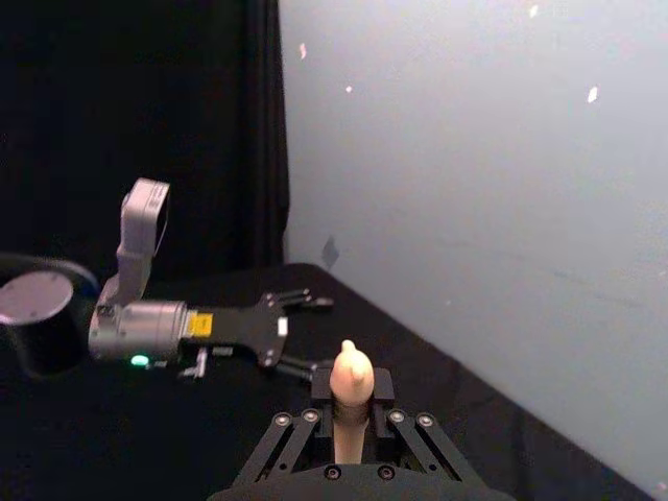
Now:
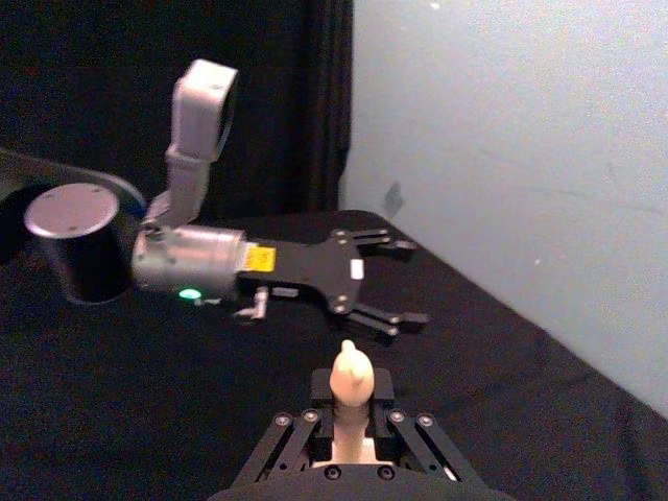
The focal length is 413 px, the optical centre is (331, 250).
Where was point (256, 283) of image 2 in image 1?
[197, 346]
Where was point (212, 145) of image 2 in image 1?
[152, 243]
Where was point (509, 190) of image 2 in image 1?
[421, 242]
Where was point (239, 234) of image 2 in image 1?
[180, 305]
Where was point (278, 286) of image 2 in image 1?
[216, 347]
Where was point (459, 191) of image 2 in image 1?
[383, 244]
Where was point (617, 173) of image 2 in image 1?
[494, 229]
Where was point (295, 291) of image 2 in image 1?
[231, 350]
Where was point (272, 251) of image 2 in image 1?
[210, 317]
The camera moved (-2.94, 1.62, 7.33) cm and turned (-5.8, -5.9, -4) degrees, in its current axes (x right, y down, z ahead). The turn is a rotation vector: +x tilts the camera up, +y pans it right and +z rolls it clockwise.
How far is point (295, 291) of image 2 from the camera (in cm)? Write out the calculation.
In image 1: (231, 350)
Lens distortion: small
Corrected for the turn = (231, 350) rotated by (5.8, 5.9, 4) degrees = (271, 300)
Disparity in x = 271 − 295 = -24 px
Pixels from centre = 271 − 331 = -60 px
Depth = (focal length × move right − pixels from centre × move ahead) / disparity = (413 × (-2.94) − (-60) × 7.33) / (-24) = (-1214.22 − (-439.8)) / (-24) = -774.42 / (-24) = 32.3 cm
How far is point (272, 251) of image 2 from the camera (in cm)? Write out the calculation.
In image 1: (210, 317)
Lens distortion: small
Corrected for the turn = (210, 317) rotated by (5.8, 5.9, 4) degrees = (253, 267)
Disparity in x = 253 − 272 = -19 px
Pixels from centre = 253 − 331 = -78 px
Depth = (focal length × move right − pixels from centre × move ahead) / disparity = (413 × (-2.94) − (-78) × 7.33) / (-19) = (-1214.22 − (-571.74)) / (-19) = -642.48 / (-19) = 33.8 cm
